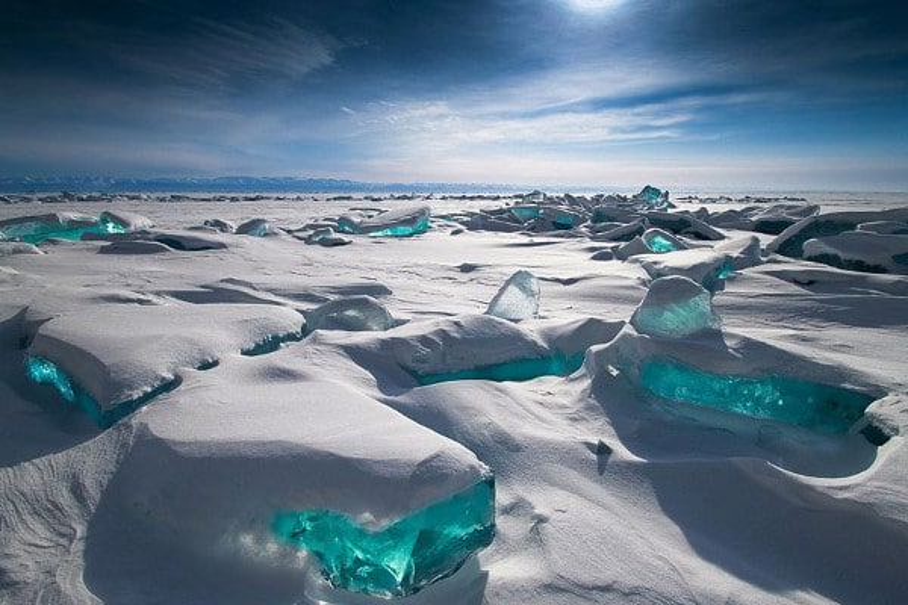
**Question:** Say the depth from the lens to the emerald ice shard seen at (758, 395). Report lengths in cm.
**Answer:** 232.6 cm.

